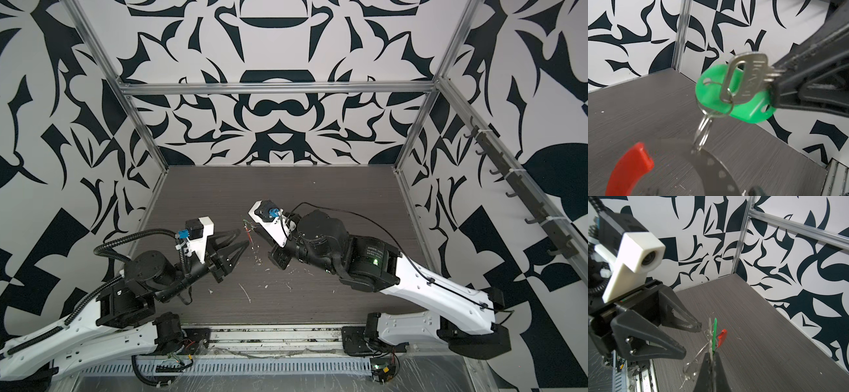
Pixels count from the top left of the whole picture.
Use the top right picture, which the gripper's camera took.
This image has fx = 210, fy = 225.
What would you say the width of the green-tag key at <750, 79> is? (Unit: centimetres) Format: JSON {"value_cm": 3.4}
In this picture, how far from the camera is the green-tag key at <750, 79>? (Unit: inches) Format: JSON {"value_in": 3.8}
